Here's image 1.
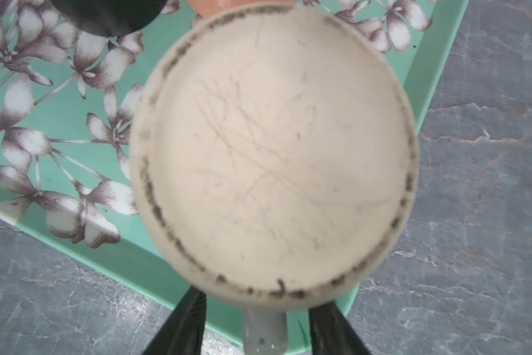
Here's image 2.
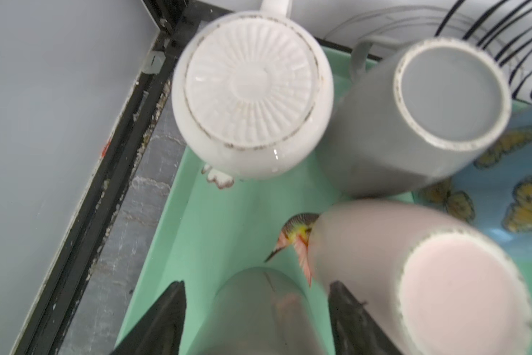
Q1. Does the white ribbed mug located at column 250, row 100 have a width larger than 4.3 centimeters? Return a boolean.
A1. True

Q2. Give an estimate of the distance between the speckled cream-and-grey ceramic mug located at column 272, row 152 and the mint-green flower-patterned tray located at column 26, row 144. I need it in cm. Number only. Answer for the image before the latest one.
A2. 17.0

